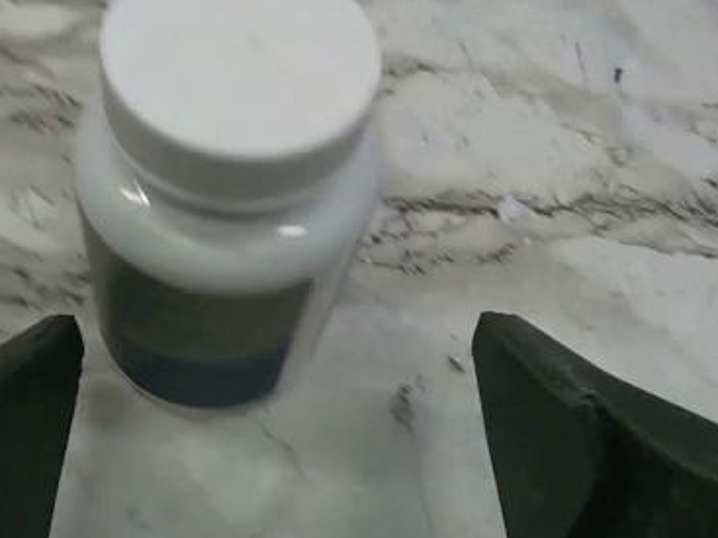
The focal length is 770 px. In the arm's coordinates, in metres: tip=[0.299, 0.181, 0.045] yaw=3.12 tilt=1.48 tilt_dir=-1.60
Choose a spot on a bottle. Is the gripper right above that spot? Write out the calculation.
Bottle: pixel (231, 173)
Spot straight below the gripper: (277, 328)
Error right in the image ≈ -0.012 m
Error up in the image ≈ -0.007 m (measured parallel to the ground, though from here the point appears above the landing spot)
Image right, in the arm's axes = (cos(yaw), sin(yaw)) = (cos(3.12), sin(3.12)) = (-1.000, 0.022)
Image up, in the arm's axes = (-sin(yaw), cos(yaw)) = (-0.022, -1.000)
Move = error right · image right + error up · image up = -0.012 · (-1.000, 0.022) + (-0.007) · (-0.022, -1.000) = (0.012, 0.007) m
Goal = tip + move = (0.299, 0.181) + (0.012, 0.007) = (0.311, 0.188) m
Distance to move = √(0.012² + 0.007²) = 0.014 m
Lined up (within 0.02 m)? 0.014 < 0.02, so yes
